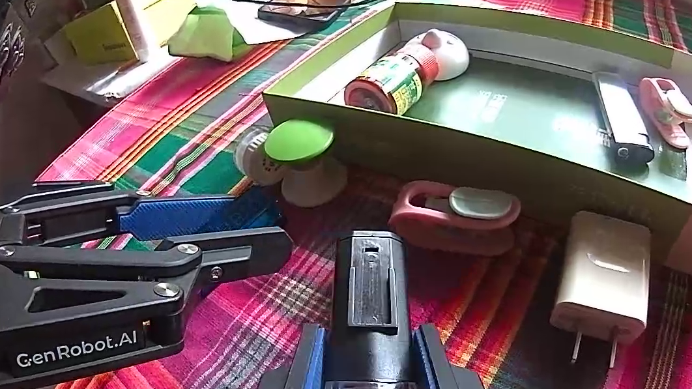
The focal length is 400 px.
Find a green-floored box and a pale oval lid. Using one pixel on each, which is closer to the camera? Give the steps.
Green-floored box: at (521, 126), depth ≈ 19.6 cm
Pale oval lid: at (470, 202), depth ≈ 14.1 cm
Depths: 14.1 < 19.6
Closer: pale oval lid
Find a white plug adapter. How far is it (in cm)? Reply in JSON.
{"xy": [604, 288], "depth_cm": 11.1}
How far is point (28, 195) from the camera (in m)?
0.122
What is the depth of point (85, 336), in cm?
7.3
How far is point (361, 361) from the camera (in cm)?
10.6
